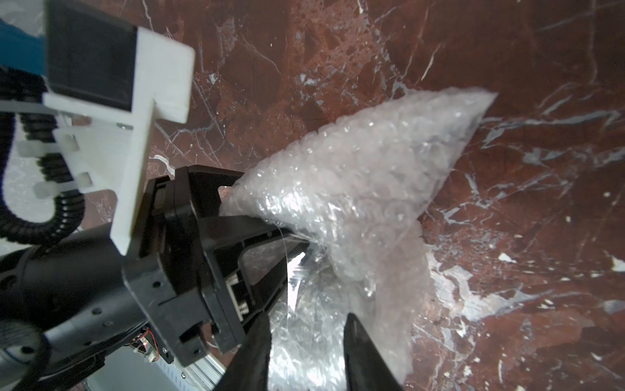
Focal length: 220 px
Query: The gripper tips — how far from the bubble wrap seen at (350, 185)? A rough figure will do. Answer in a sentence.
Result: From the fingertips, the distance to the bubble wrap comes to 6 cm.
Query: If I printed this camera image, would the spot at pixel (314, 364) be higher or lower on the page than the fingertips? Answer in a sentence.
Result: In the camera image, the spot at pixel (314, 364) appears lower than the fingertips.
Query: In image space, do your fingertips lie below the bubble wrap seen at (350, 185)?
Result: Yes.
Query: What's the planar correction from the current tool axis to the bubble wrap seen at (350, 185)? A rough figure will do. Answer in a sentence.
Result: To line the gripper up with the bubble wrap seen at (350, 185) in its own frame, it should move 2 cm right and 5 cm up.
